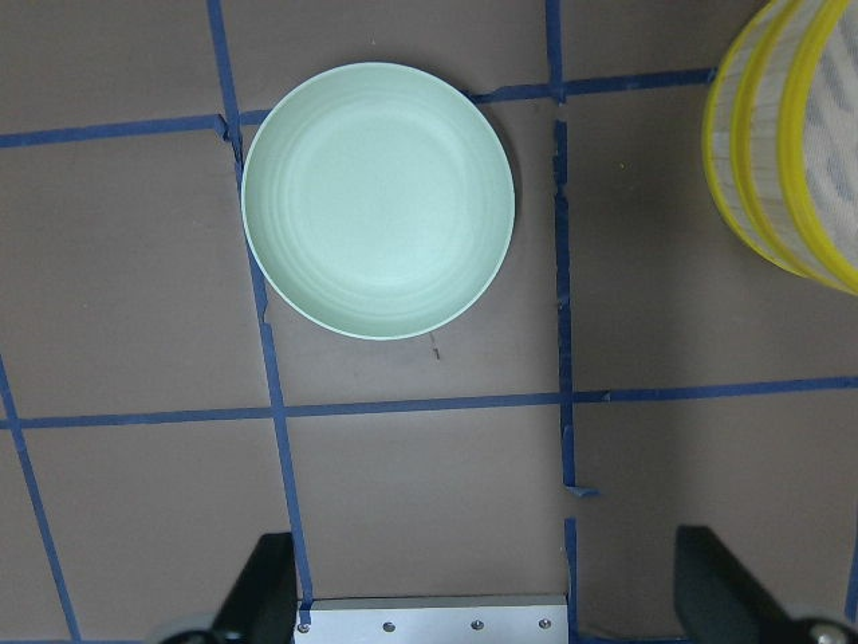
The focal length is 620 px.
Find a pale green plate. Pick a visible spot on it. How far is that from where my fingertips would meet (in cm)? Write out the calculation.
Where the fingertips would meet: pixel (480, 547), depth: about 16.0 cm
Pale green plate: pixel (380, 200), depth: about 47.5 cm
Ahead = object depth - fingertip depth = 47.5 - 16.0 = 31.5 cm
Right of the fingertips: about -5.2 cm
Down from the fingertips: about -15.2 cm
Total distance = sqrt(ahead^2 + right^2 + down^2) = sqrt(31.5^2 + (-5.2)^2 + (-15.2)^2) = 35.4 cm
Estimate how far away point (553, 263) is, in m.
0.48
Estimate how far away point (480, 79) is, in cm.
45.1
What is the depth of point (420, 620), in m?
0.57
